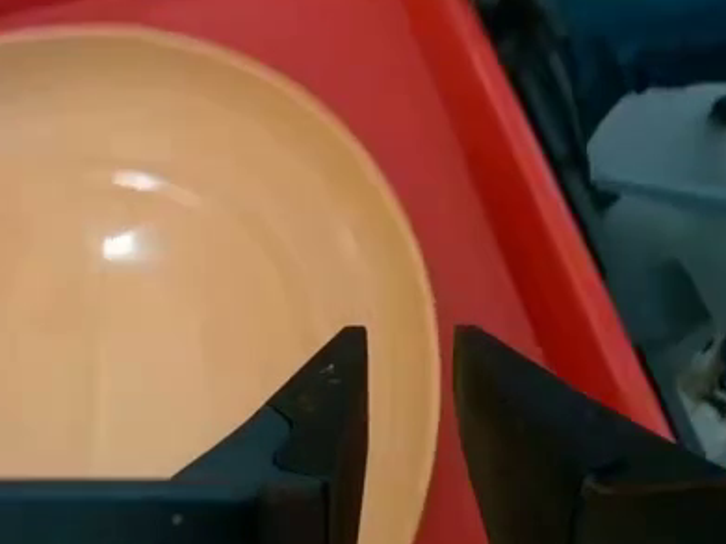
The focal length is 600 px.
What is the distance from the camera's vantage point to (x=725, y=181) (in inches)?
38.42

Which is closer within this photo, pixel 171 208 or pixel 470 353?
pixel 470 353

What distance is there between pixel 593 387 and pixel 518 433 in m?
0.131

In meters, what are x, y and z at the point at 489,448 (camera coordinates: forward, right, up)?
(0.085, 0.018, -0.025)

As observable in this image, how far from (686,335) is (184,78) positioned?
208 millimetres

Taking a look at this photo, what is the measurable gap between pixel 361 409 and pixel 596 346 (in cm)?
12.9

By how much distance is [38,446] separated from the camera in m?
0.196

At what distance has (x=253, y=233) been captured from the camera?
8.48 inches

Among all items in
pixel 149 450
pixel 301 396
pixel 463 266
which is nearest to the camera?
pixel 301 396

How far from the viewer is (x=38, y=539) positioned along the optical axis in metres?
0.036

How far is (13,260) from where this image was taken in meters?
0.219

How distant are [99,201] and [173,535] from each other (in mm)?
216

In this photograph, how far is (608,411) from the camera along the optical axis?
0.072m

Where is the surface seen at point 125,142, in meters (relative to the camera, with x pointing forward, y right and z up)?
(0.231, -0.093, 0.051)

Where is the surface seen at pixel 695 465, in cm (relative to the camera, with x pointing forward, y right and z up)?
(6.0, 3.3, -1.9)

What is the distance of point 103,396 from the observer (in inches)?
7.97

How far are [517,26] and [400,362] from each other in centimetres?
14.9

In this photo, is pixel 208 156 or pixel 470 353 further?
pixel 208 156

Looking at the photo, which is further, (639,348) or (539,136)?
(539,136)

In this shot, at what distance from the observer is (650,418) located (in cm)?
18.1

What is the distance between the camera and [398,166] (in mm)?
235

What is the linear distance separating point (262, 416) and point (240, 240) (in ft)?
0.499

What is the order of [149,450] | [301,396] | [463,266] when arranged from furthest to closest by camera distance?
[463,266]
[149,450]
[301,396]
